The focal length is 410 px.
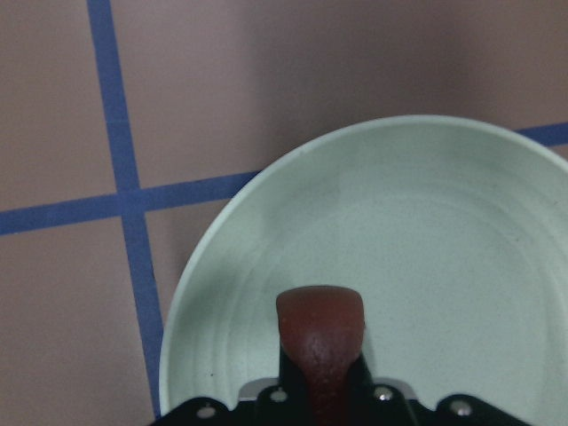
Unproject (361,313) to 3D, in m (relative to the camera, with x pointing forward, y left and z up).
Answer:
(0.143, -0.026, -0.035)

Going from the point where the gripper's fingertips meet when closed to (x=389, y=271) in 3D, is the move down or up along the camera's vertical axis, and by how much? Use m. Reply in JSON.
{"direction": "up", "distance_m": 0.033}

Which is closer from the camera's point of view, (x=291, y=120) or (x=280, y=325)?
(x=280, y=325)

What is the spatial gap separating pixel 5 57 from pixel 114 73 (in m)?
0.046

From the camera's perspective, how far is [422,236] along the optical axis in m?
0.179

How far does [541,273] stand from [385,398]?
4.41 inches

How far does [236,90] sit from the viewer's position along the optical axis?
176 mm

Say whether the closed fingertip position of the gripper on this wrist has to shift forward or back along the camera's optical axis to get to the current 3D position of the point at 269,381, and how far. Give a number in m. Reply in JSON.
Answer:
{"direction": "back", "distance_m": 0.030}

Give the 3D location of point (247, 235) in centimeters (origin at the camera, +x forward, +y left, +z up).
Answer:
(16.3, 1.6, -0.9)

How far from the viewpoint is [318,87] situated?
0.585 feet

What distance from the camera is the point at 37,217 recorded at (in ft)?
0.565

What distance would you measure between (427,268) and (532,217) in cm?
4.9

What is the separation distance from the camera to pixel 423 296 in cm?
17.9

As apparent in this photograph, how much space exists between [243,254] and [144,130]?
0.223 ft

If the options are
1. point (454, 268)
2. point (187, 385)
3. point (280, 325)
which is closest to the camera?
point (280, 325)

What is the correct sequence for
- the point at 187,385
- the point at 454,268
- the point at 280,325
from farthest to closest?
the point at 454,268 > the point at 187,385 > the point at 280,325

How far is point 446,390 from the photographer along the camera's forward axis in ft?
0.591

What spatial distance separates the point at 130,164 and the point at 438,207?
0.134 metres

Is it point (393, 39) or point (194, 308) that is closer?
point (194, 308)

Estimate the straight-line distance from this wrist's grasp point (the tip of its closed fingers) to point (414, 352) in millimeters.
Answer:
48

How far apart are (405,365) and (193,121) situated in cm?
14.0

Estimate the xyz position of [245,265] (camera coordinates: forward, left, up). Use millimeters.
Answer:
(169, 18, -22)

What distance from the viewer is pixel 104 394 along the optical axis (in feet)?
0.572

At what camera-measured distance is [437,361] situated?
0.590 feet

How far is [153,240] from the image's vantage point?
0.175 meters

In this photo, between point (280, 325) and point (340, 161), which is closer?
point (280, 325)

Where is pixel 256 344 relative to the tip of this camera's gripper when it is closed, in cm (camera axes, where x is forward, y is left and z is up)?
(1.3, 2.5, 0.2)
